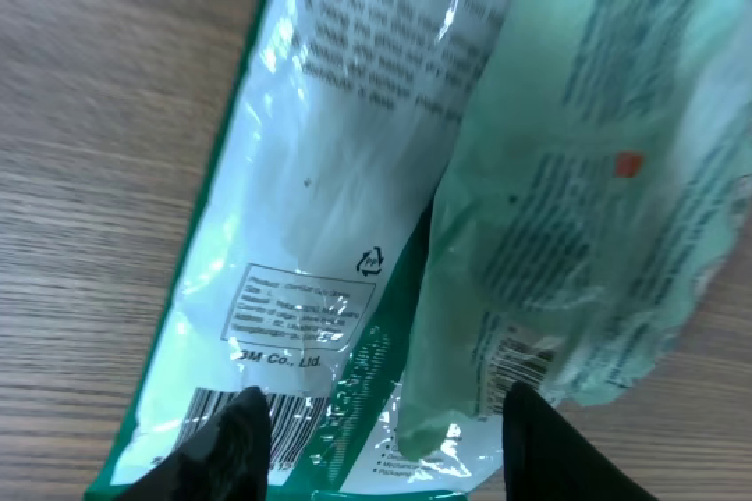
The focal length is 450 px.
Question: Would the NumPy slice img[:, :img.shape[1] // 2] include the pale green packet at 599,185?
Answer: no

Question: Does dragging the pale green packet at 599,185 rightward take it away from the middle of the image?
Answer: yes

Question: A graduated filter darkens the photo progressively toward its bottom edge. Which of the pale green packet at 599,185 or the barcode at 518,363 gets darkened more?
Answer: the barcode

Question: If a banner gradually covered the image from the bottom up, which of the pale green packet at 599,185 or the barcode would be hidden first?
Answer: the barcode

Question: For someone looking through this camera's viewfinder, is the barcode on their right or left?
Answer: right

